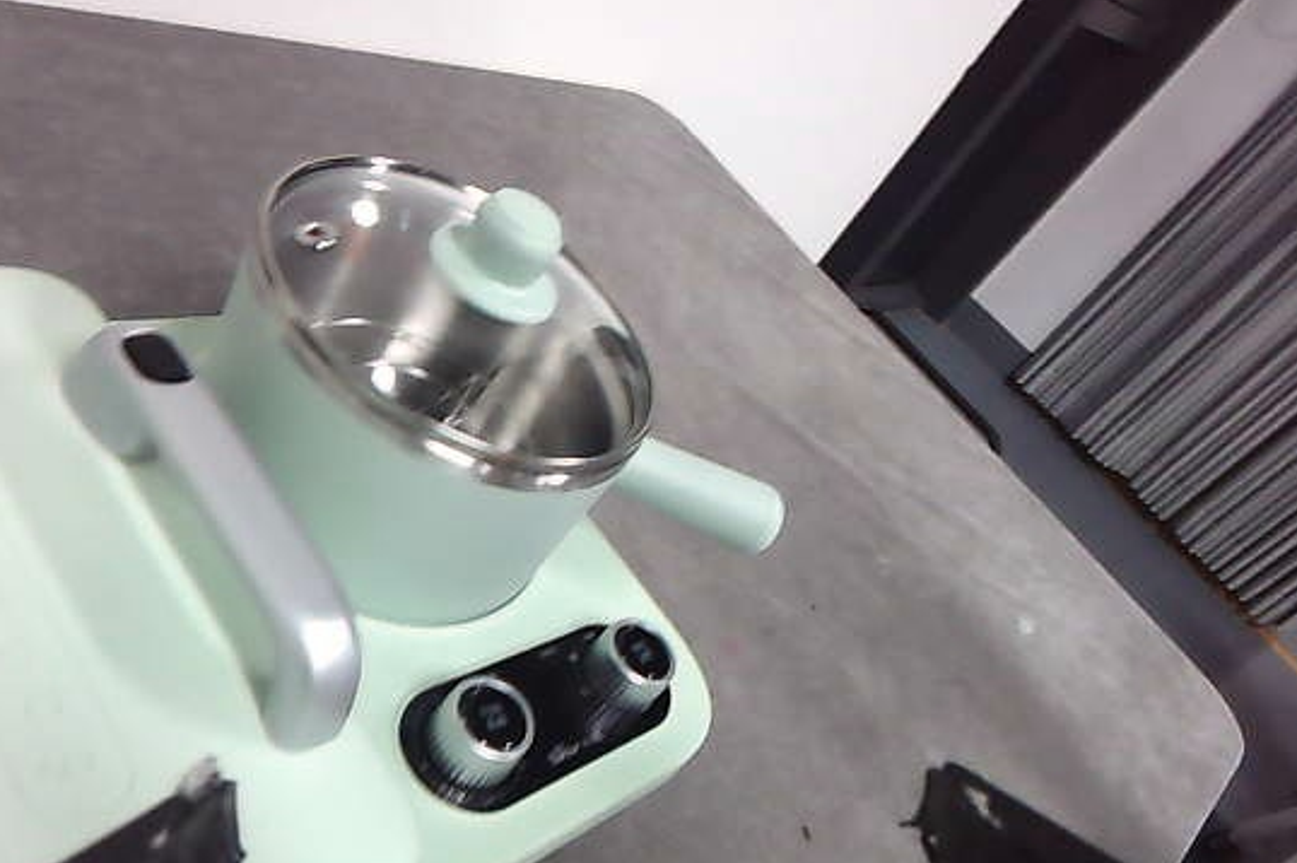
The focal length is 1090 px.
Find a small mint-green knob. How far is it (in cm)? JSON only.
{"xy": [497, 256], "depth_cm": 37.4}
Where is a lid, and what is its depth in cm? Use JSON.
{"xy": [432, 297], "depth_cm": 38.8}
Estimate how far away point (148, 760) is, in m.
0.286
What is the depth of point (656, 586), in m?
0.595
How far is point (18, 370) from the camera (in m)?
0.347
